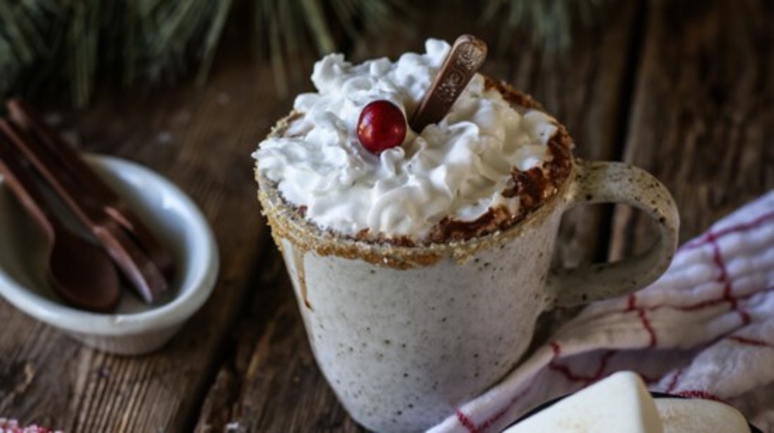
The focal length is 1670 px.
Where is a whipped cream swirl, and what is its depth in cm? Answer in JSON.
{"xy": [408, 169], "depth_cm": 43.8}
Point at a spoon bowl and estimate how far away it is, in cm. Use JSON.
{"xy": [82, 273], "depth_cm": 53.4}
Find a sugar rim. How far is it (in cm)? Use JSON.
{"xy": [390, 250], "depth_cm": 42.6}
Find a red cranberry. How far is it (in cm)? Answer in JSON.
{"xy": [380, 127], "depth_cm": 43.5}
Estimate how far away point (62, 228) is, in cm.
54.1
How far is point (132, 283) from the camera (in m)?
0.534
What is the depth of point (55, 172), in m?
0.552
